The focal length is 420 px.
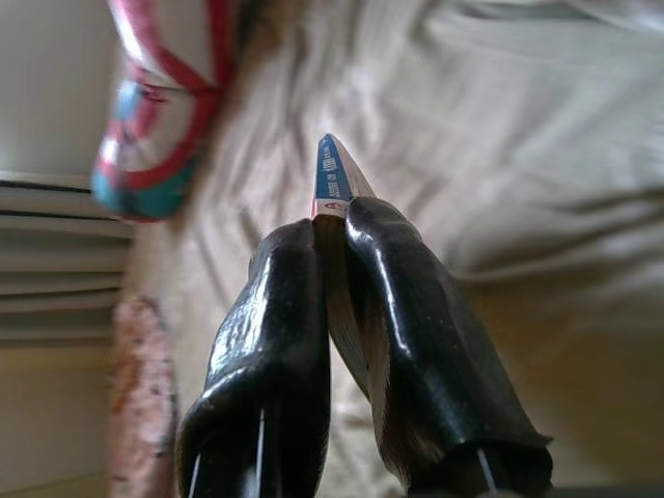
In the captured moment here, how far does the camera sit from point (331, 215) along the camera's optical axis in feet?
0.307

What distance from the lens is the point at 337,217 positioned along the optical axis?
0.093 metres

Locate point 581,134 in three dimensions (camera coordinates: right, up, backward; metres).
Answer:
(0.134, 0.058, -0.221)

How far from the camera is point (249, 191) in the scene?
0.694 metres

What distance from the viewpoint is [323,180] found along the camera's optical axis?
4.58 inches

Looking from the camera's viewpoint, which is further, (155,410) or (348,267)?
(155,410)

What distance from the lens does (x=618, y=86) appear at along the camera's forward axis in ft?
0.662

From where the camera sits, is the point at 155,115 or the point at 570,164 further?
the point at 155,115

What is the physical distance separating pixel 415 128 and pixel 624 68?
0.570 ft

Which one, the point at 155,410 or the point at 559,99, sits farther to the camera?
the point at 155,410

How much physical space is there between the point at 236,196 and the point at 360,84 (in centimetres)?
37.8

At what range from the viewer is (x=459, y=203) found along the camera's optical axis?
0.296 m

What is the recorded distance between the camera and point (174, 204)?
36.42 inches

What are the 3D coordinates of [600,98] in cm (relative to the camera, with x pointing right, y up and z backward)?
(13.9, 7.5, -21.2)

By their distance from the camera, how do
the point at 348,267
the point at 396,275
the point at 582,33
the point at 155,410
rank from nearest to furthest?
the point at 396,275, the point at 348,267, the point at 582,33, the point at 155,410

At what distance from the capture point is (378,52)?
1.366 ft

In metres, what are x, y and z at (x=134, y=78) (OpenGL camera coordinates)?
(-0.348, 0.291, -0.731)

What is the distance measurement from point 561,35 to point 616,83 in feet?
0.140

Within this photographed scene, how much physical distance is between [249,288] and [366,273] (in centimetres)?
2.0

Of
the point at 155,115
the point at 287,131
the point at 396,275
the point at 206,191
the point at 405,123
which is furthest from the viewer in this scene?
the point at 206,191

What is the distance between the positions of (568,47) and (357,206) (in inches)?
8.23

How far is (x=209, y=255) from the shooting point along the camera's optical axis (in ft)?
2.755

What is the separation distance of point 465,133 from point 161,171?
0.703 m
